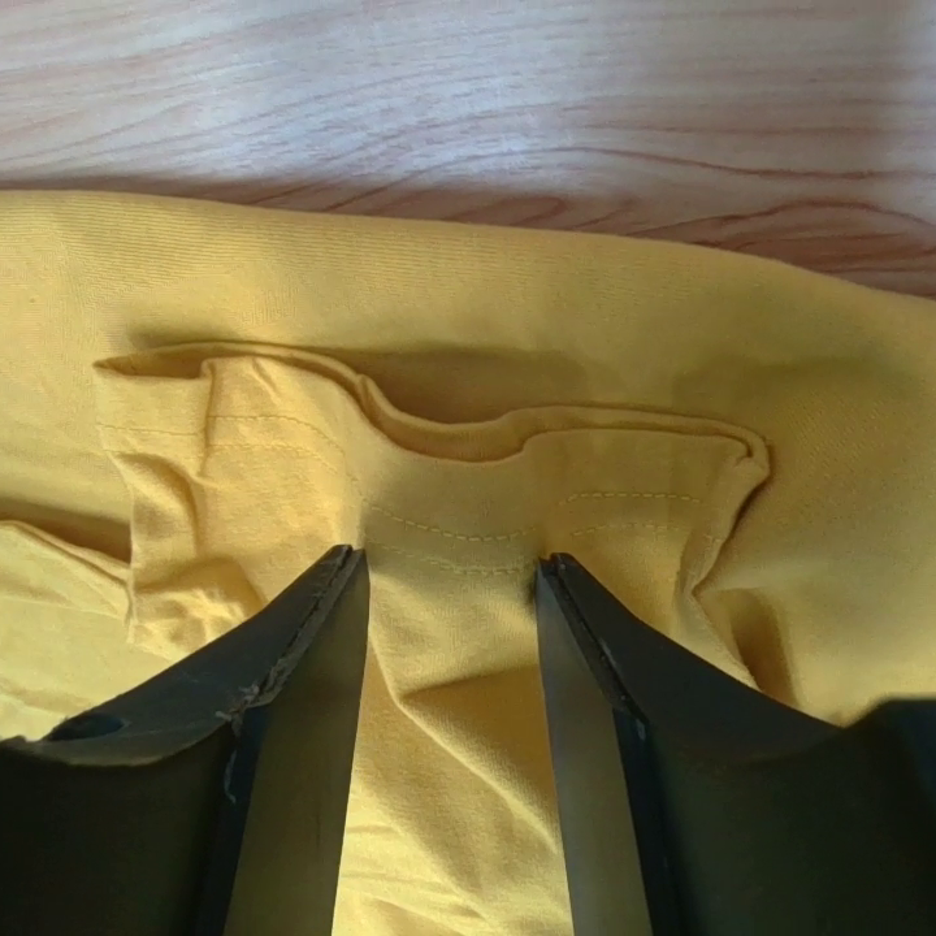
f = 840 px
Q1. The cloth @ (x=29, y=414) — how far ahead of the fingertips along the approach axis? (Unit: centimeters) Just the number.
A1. 4.8

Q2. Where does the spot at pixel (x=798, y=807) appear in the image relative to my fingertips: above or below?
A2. below

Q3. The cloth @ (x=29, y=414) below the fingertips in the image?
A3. no

